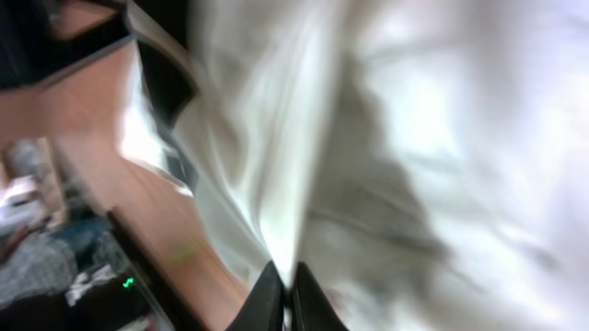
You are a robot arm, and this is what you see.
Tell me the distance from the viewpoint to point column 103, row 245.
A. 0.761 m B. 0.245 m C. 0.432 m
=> C
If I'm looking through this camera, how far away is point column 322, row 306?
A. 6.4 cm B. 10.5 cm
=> A
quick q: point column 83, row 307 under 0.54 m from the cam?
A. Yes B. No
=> A
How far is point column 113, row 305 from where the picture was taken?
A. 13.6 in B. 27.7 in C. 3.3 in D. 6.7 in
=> A
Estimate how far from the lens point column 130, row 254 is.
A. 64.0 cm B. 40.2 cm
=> B
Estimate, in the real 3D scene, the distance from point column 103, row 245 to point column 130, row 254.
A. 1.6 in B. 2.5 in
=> B
